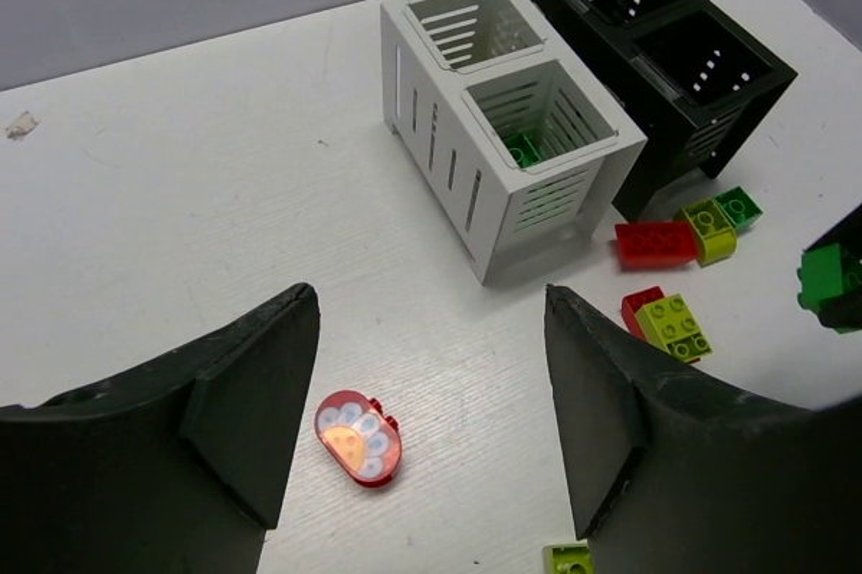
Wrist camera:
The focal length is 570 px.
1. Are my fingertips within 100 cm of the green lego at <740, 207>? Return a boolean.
true
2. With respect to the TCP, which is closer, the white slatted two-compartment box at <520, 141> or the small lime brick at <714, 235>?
the white slatted two-compartment box
